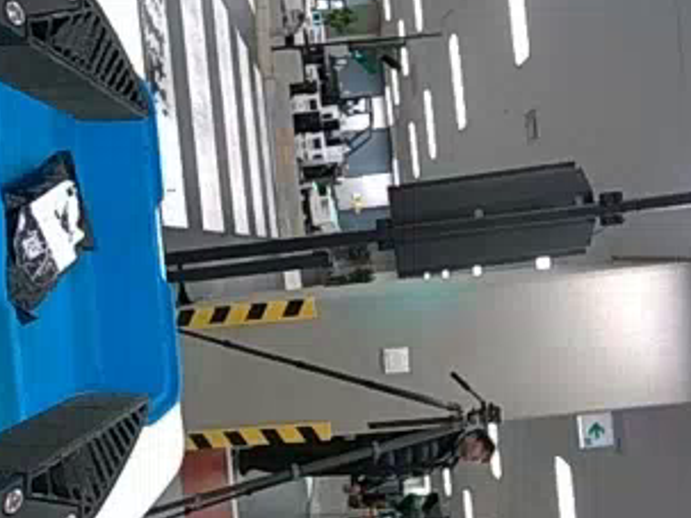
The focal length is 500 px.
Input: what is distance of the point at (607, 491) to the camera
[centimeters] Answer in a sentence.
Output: The depth of the point at (607, 491) is 364.9 centimeters.
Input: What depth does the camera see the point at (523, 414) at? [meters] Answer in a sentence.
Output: Seen from the camera, the point at (523, 414) lies at a depth of 2.509 meters.
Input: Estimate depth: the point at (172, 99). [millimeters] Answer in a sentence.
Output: Relative to the camera, the point at (172, 99) sits at a depth of 2961 millimeters.
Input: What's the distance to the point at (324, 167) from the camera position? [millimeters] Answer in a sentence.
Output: The point at (324, 167) is at a depth of 8368 millimeters.
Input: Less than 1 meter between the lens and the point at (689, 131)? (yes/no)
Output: No.
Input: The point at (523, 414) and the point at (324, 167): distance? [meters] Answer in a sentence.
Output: The distance from the point at (523, 414) to the point at (324, 167) is 6.426 meters.
